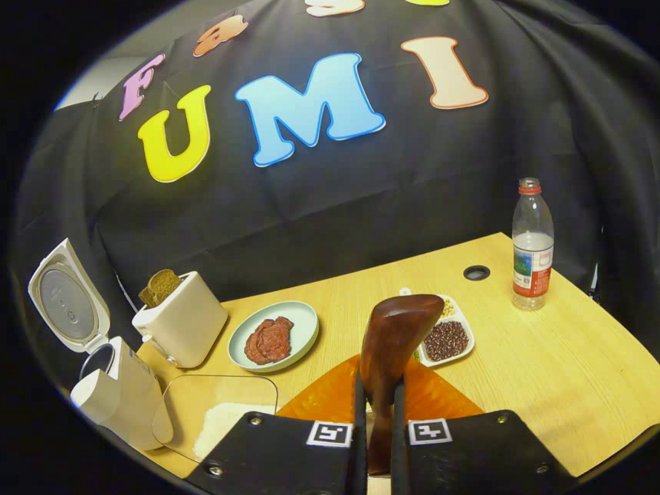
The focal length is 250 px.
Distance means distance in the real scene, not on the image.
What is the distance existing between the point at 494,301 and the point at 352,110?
556 mm

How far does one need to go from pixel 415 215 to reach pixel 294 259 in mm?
350

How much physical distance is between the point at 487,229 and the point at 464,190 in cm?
14.0

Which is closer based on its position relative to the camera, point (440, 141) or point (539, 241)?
point (539, 241)

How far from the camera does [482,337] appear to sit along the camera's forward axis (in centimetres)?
26.8

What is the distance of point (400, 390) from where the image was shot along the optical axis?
9.2 cm

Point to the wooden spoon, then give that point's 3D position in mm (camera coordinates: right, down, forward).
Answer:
(392, 339), at (22, 39, 84)

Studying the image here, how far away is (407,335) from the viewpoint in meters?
0.08

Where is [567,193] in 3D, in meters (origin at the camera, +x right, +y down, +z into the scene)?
(0.577, -0.164, 0.383)

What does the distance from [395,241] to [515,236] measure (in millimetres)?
368

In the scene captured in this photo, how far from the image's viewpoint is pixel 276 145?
0.57 metres

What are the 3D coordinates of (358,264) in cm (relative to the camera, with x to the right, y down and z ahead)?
(7.6, 5.3, 65.7)

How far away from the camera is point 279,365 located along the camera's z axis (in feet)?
1.14

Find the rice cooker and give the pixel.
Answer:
(114, 385)

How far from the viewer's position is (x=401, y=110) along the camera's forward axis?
1.603 ft

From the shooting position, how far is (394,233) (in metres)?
0.61

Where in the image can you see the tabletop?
(574, 370)

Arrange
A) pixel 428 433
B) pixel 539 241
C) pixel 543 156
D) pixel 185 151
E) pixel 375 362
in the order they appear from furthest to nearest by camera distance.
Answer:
pixel 185 151 > pixel 543 156 > pixel 539 241 > pixel 375 362 > pixel 428 433

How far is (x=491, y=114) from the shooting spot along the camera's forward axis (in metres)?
0.43

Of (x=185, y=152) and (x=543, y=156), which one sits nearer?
(x=543, y=156)
